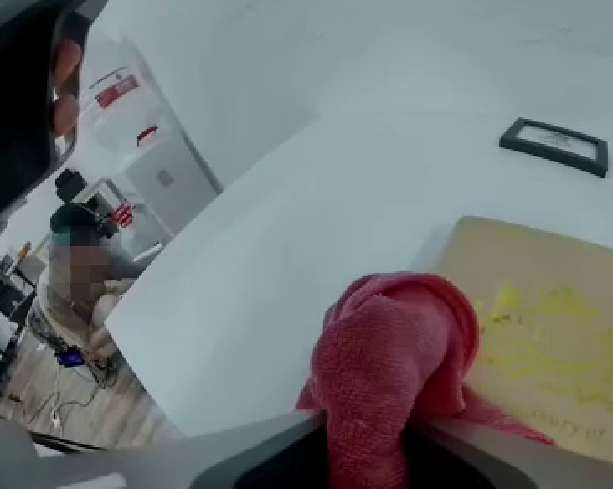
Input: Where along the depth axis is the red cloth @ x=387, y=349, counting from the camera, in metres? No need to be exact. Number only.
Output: 0.08
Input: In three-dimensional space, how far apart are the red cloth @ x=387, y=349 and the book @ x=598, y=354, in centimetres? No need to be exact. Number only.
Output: 11
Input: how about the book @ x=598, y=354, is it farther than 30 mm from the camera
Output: Yes.
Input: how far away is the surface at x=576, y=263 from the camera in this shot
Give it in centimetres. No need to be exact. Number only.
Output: 10
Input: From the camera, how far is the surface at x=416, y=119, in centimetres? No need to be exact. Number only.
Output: 43
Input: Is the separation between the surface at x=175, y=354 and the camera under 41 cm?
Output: Yes.
